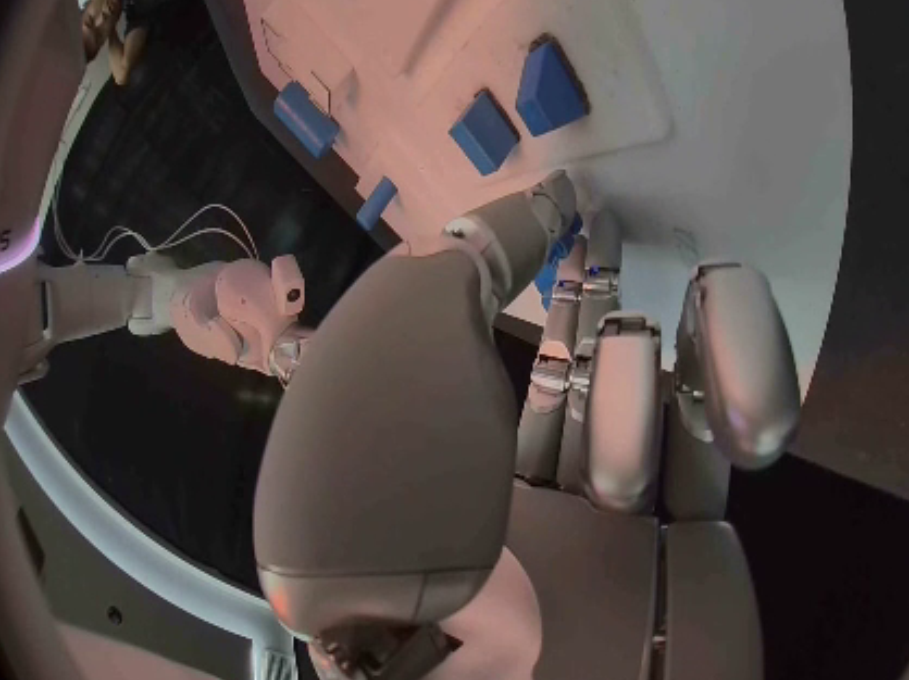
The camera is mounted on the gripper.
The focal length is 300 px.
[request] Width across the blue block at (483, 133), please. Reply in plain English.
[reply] My estimate is 2.0cm.
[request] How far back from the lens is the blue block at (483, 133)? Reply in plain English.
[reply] Looks like 10.6cm.
